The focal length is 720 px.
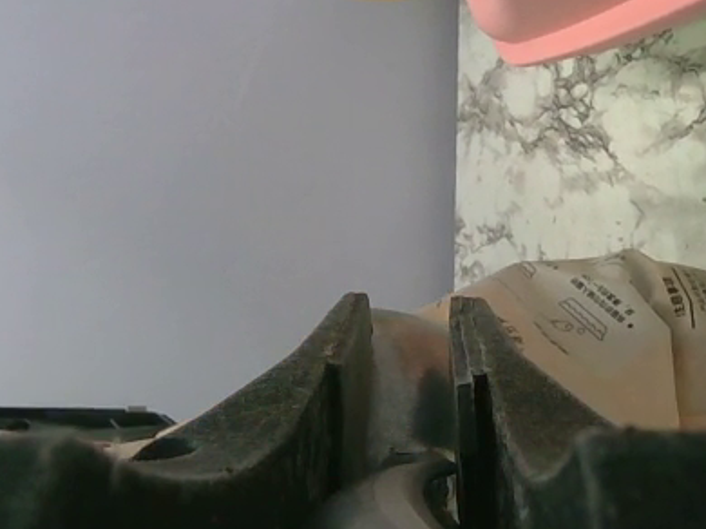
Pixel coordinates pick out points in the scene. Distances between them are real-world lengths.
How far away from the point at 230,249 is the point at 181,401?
17.6 cm

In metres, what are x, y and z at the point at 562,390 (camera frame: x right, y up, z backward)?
(0.027, -0.016, -0.090)

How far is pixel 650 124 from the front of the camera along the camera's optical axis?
392 millimetres

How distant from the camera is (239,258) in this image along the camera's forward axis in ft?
2.667

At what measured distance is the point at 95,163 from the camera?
0.784 metres

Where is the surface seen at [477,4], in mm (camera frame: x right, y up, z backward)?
(67, 141, -375)

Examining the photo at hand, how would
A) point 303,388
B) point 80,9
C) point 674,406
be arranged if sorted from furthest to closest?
point 80,9
point 674,406
point 303,388

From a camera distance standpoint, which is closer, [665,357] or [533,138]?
[665,357]

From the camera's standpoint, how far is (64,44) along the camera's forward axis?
767 mm

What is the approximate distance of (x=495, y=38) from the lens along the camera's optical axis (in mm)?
390

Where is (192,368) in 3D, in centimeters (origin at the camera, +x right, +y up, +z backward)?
(-17.3, -11.3, -82.1)

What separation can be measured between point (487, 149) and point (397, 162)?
0.160 m

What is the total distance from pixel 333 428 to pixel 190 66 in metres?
0.757

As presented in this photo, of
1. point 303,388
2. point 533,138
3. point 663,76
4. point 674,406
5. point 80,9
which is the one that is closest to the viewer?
point 303,388

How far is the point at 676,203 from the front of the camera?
36.9 cm

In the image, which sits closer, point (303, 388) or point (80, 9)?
point (303, 388)

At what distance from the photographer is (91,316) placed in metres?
0.802

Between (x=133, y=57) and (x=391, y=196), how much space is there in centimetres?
31.5

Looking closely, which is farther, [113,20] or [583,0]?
[113,20]

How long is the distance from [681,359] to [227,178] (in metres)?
0.630

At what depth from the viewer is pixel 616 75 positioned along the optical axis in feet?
1.410

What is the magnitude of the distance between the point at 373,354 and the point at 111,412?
0.298 metres

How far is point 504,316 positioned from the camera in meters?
0.241
